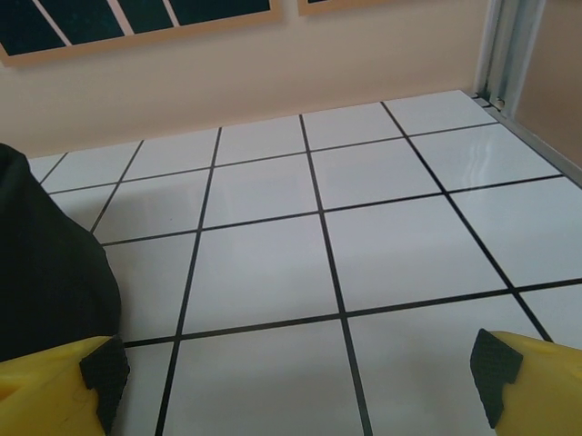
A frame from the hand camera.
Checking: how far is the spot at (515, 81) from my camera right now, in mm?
From the lens, the spot at (515, 81) is about 428 mm away.

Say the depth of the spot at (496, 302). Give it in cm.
From the viewpoint of this photo, the spot at (496, 302) is 20.3 cm away.

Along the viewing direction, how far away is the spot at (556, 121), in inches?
Seen from the camera, the spot at (556, 121) lies at a depth of 14.7 in.

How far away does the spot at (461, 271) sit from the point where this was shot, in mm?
The spot at (461, 271) appears at a camera distance of 224 mm.

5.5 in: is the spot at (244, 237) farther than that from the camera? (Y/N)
Y.

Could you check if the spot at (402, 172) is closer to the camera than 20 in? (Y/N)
Y.

